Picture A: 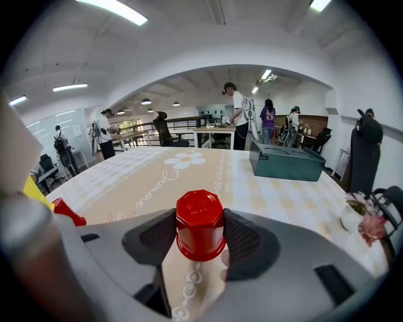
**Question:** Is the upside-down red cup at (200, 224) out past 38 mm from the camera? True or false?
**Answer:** True

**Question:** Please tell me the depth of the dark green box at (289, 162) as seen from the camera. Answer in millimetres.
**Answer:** 213 mm

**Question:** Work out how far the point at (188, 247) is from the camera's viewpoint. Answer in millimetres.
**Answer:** 90 mm

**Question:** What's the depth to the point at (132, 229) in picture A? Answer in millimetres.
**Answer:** 45 mm

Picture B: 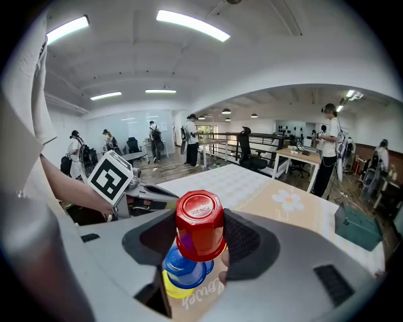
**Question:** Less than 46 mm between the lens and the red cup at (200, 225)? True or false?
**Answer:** False

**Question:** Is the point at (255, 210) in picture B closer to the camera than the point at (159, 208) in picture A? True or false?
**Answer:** False

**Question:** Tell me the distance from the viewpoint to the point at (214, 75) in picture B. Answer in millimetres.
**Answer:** 2566 mm

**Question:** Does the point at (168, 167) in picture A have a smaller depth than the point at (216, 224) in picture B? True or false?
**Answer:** False

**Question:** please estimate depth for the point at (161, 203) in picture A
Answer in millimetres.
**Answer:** 188 mm

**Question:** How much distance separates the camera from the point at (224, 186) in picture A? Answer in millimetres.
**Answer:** 232 mm

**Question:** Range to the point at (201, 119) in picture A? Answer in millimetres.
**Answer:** 2192 mm

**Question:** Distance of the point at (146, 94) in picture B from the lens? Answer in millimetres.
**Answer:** 3144 mm

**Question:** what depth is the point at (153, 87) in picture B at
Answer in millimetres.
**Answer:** 2919 mm

